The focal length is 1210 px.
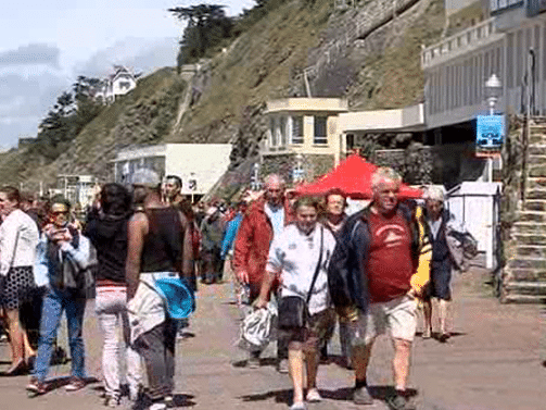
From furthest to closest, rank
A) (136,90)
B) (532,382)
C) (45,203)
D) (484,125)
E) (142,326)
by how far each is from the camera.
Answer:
(136,90)
(484,125)
(45,203)
(532,382)
(142,326)

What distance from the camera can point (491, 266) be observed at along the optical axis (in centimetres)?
2237

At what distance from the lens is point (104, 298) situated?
31.0ft

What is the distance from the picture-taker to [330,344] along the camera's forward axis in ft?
43.4

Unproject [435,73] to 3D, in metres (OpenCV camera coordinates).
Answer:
(7.21, -5.82, 53.41)

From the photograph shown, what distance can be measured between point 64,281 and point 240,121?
227 ft

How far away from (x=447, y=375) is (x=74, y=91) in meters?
21.9

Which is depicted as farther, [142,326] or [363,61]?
[363,61]

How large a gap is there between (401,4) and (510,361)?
58.3 meters

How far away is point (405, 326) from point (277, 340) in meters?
2.10

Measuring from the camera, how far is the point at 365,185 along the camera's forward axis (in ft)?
62.3

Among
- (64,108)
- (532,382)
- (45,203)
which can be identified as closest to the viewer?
(532,382)

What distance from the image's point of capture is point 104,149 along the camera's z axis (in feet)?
195

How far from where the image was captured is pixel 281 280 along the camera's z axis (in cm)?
941

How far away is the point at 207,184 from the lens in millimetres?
65491

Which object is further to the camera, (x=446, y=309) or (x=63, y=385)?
(x=446, y=309)

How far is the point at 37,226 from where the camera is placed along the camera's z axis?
11.5 m

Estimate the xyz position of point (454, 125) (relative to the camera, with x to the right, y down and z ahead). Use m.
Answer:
(7.64, -3.34, 50.81)

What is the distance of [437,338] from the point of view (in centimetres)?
1357

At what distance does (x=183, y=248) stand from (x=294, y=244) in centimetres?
86

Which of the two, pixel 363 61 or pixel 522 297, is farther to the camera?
pixel 363 61

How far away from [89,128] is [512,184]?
3764cm

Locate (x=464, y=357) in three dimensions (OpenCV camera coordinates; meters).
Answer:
(1.93, 1.53, 12.18)
